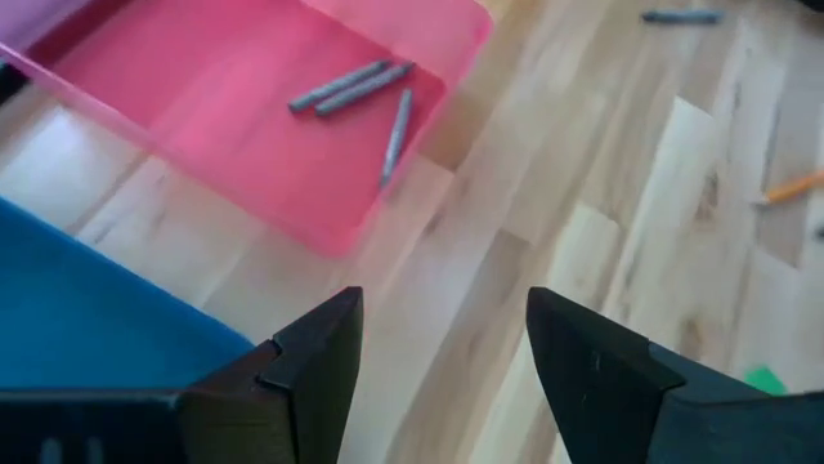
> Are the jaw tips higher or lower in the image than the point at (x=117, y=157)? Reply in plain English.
In the image, the jaw tips appear lower than the point at (x=117, y=157).
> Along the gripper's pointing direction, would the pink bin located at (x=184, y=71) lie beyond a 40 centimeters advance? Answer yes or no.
No
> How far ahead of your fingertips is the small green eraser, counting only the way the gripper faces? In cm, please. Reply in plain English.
The small green eraser is 13 centimeters ahead.
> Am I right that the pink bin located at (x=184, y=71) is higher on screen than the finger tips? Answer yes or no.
Yes.
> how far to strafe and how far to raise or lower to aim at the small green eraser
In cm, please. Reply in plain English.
Correction is 22 centimeters right and 13 centimeters down.
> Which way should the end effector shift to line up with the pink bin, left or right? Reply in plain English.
Hmm, left.
